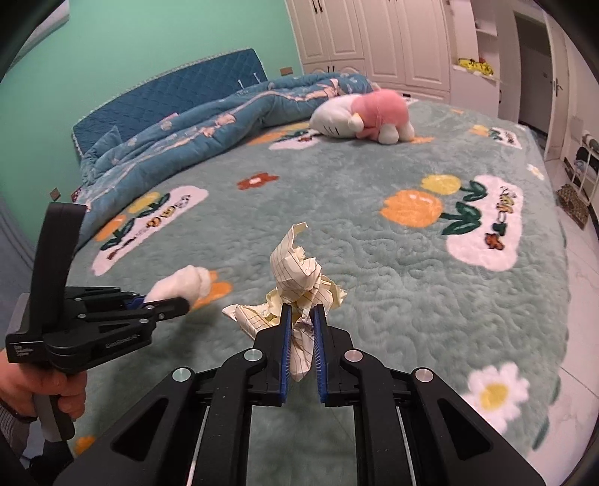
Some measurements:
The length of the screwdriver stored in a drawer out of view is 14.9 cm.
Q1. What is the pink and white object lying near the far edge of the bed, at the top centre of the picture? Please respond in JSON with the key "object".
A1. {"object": "plush toy"}

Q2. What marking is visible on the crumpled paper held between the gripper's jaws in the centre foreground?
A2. The crumpled paper is marked with thin printed lines.

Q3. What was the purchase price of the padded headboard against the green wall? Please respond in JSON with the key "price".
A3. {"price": "cannot be determined from the photo"}

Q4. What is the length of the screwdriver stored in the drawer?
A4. The screwdriver is 14.9 cm long.

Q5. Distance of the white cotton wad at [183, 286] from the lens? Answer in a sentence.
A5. The z-distance from the camera to the white cotton wad at [183, 286] is 19.8 cm.

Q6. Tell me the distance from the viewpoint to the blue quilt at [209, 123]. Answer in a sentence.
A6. The z-distance from the camera to the blue quilt at [209, 123] is 73.2 cm.

